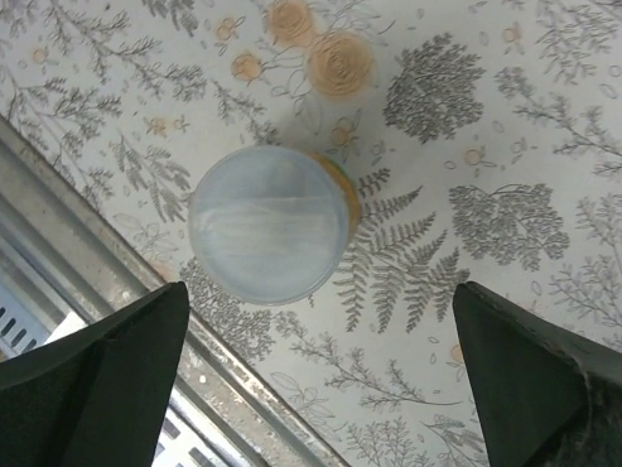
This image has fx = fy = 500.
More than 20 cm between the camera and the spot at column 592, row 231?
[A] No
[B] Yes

B

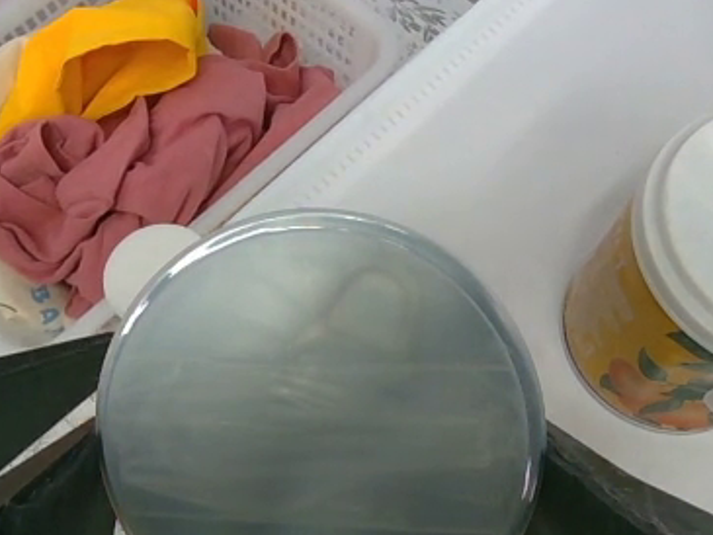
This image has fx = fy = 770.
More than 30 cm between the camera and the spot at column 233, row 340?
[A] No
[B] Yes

A

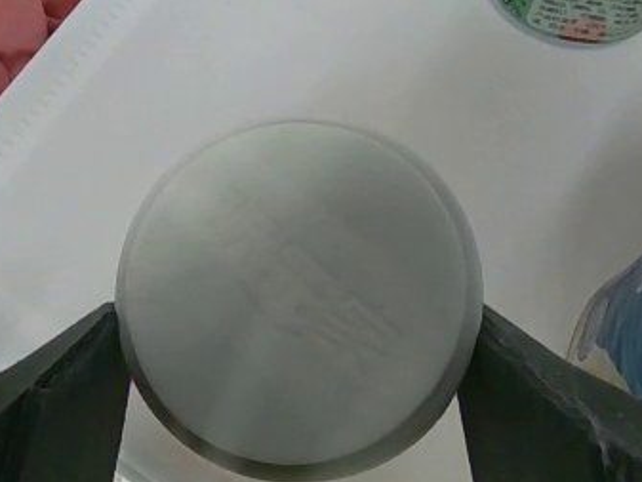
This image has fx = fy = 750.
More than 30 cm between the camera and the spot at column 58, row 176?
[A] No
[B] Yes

A

